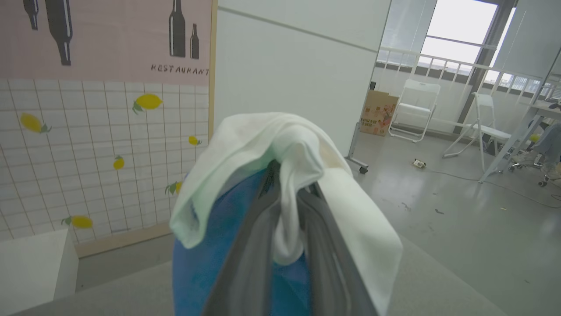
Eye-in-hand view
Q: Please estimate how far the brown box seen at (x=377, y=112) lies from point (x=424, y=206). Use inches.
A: 64.7 in
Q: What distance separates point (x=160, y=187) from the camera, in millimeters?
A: 776 mm
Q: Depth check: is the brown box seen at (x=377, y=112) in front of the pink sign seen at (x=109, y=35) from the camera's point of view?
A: no
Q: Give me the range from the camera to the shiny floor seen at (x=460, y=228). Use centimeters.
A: 131.7 cm
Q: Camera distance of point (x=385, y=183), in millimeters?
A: 1729 mm
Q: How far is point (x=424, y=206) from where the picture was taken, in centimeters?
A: 149.2 cm
